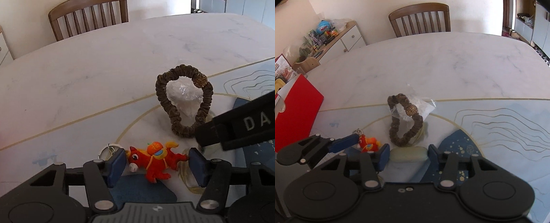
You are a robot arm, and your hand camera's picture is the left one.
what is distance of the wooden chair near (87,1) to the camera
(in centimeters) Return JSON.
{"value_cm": 82.6}
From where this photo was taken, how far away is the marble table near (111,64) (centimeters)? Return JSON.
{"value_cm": 29.5}
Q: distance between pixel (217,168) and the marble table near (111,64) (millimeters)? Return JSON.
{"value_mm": 251}
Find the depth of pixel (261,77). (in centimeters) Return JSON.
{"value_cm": 23.5}
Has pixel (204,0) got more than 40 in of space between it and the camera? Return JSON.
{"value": true}
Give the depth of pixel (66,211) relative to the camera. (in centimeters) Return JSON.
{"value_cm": 5.6}
